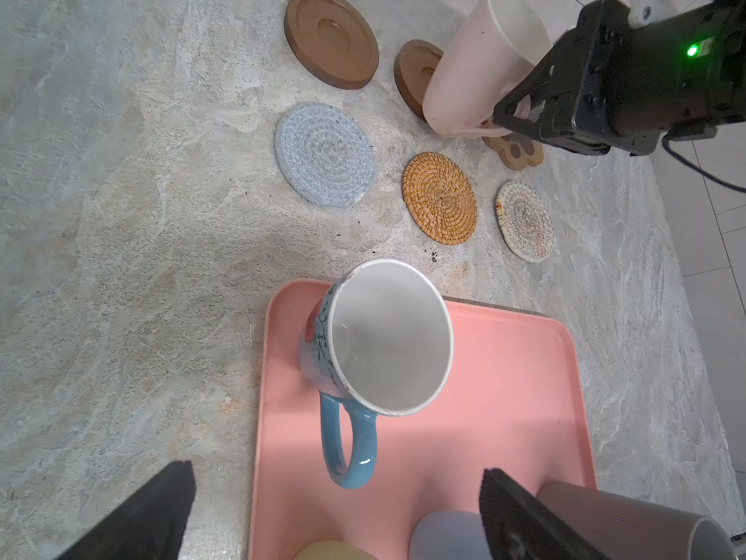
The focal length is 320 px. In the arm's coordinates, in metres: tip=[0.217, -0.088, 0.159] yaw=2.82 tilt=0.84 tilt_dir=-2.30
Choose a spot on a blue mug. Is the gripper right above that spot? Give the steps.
Blue mug: at (389, 339)
Where the gripper would land: (247, 431)
Error right in the picture ≈ 0.089 m
Error up in the picture ≈ 0.060 m
Picture right, in the arm's axes = (cos(yaw), sin(yaw)) = (cos(2.82), sin(2.82)) = (-0.949, 0.316)
Picture up, in the arm's axes = (-sin(yaw), cos(yaw)) = (-0.316, -0.949)
Move = error right * picture right + error up * picture up = 0.089 * (-0.949, 0.316) + 0.060 * (-0.316, -0.949) = (-0.103, -0.029) m
Target = tip + move = (0.217, -0.088) + (-0.103, -0.029) = (0.114, -0.117) m
Distance to move = sqrt((-0.103)^2 + (-0.029)^2) = 0.107 m
Lined up (within 0.02 m)? 0.107 >= 0.02, so no
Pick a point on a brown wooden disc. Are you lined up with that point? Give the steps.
Brown wooden disc: at (412, 75)
Where the gripper would land: (247, 431)
Error right in the picture ≈ 0.164 m
Error up in the picture ≈ 0.371 m
Picture right, in the arm's axes = (cos(yaw), sin(yaw)) = (cos(2.82), sin(2.82)) = (-0.949, 0.316)
Picture up, in the arm's axes = (-sin(yaw), cos(yaw)) = (-0.316, -0.949)
Move = error right * picture right + error up * picture up = 0.164 * (-0.949, 0.316) + 0.371 * (-0.316, -0.949) = (-0.273, -0.300) m
Target = tip + move = (0.217, -0.088) + (-0.273, -0.300) = (-0.056, -0.388) m
Distance to move = sqrt((-0.273)^2 + (-0.300)^2) = 0.406 m
Lined up (within 0.02 m)? 0.406 >= 0.02, so no
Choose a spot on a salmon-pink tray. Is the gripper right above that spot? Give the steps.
Salmon-pink tray: at (511, 387)
Where the gripper would land: (247, 431)
Error right in the picture ≈ 0.282 m
Error up in the picture ≈ 0.031 m
Picture right, in the arm's axes = (cos(yaw), sin(yaw)) = (cos(2.82), sin(2.82)) = (-0.949, 0.316)
Picture up, in the arm's axes = (-sin(yaw), cos(yaw)) = (-0.316, -0.949)
Move = error right * picture right + error up * picture up = 0.282 * (-0.949, 0.316) + 0.031 * (-0.316, -0.949) = (-0.277, 0.060) m
Target = tip + move = (0.217, -0.088) + (-0.277, 0.060) = (-0.060, -0.028) m
Distance to move = sqrt((-0.277)^2 + 0.060^2) = 0.283 m
Lined up (within 0.02 m)? 0.283 >= 0.02, so no
